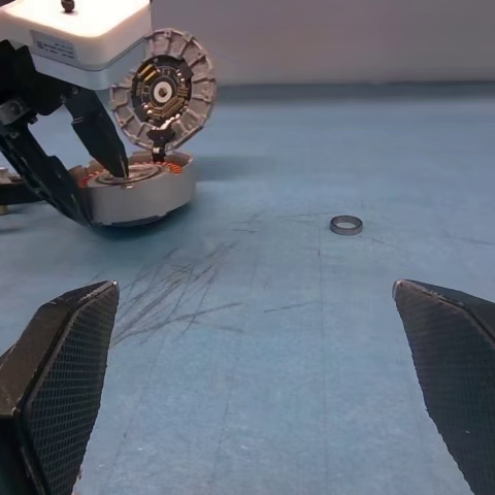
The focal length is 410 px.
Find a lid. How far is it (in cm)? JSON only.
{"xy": [169, 92], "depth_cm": 33.4}
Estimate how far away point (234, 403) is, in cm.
17.3
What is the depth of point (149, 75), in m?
0.330
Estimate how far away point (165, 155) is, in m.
0.324
